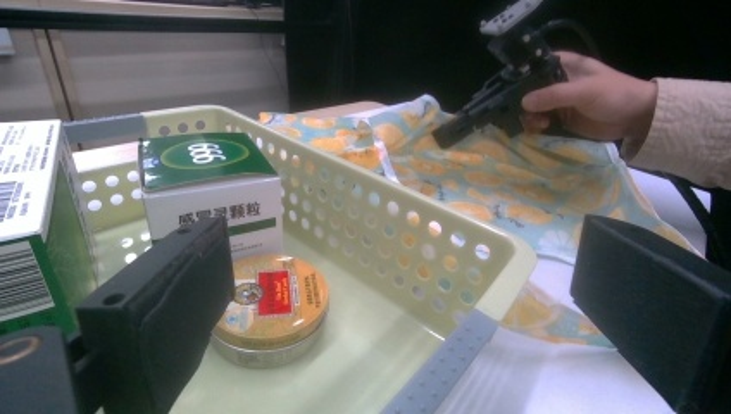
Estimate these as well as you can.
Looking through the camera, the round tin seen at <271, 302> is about 21.3 cm away.
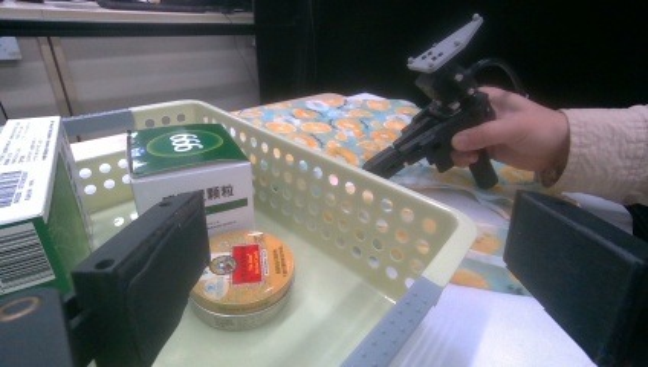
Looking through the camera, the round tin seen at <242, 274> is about 21.3 cm away.
